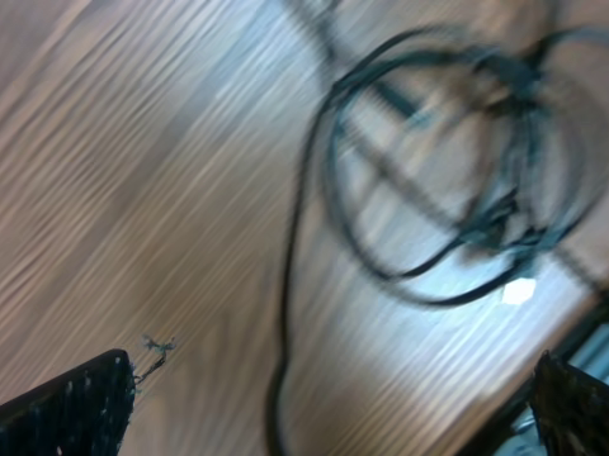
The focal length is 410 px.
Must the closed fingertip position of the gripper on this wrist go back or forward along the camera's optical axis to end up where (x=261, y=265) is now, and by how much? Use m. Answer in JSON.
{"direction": "forward", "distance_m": 0.163}

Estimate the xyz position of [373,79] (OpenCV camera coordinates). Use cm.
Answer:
(4.1, -8.7, 23.7)

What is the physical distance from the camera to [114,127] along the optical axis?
0.236m

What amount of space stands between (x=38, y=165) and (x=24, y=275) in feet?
0.215

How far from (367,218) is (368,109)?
6.6 cm

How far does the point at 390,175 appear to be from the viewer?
0.821 ft

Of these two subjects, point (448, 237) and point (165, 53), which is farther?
point (448, 237)

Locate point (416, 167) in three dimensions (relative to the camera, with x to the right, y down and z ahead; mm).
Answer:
(70, -37, 250)

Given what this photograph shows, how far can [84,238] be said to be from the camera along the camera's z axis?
0.249 meters

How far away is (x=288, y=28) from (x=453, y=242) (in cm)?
16.3

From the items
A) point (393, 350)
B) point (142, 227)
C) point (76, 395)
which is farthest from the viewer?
point (393, 350)

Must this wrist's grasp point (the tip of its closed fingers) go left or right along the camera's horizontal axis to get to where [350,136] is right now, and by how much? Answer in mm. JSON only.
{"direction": "right", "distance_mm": 21}

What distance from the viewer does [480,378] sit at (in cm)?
28.6

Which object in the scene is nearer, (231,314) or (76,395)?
(76,395)

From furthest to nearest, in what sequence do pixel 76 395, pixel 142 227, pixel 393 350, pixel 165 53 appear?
pixel 393 350 → pixel 142 227 → pixel 165 53 → pixel 76 395

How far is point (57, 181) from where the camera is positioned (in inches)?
9.49

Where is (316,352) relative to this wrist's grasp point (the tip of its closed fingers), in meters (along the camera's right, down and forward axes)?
(0.001, 0.049, 0.179)

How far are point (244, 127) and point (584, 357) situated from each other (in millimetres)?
271

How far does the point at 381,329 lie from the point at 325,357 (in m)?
0.042

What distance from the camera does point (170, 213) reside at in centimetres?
24.8

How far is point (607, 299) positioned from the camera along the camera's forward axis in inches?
10.76

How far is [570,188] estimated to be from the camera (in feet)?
0.847

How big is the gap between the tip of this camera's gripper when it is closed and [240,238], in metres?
0.167

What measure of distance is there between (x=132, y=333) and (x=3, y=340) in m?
0.074

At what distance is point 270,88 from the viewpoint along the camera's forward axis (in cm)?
23.6

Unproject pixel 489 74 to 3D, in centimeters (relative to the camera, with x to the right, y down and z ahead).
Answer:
(11.2, -9.3, 24.0)

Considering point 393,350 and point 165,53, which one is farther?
point 393,350
